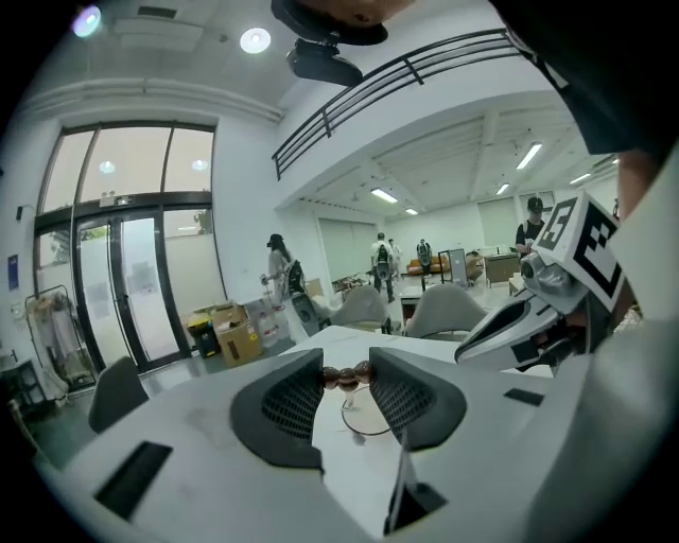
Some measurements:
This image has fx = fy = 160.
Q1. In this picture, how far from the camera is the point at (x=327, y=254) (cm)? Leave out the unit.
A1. 413.4

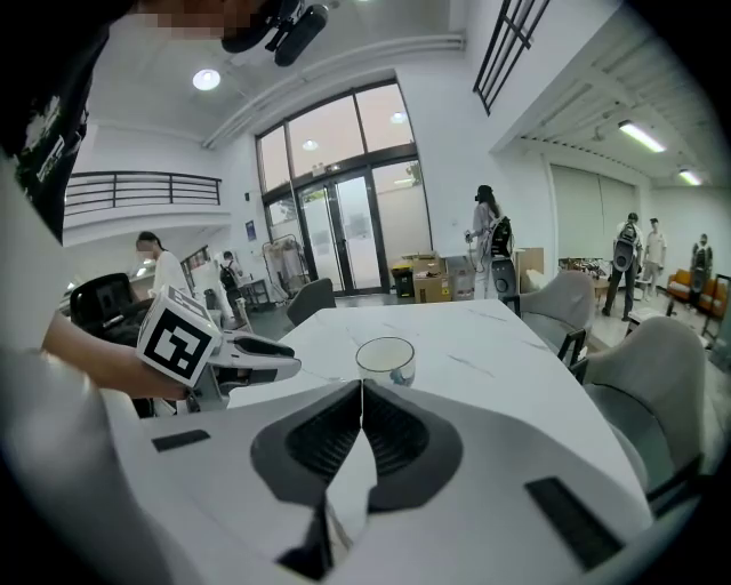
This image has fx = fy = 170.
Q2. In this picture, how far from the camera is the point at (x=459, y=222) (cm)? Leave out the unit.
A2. 244.1

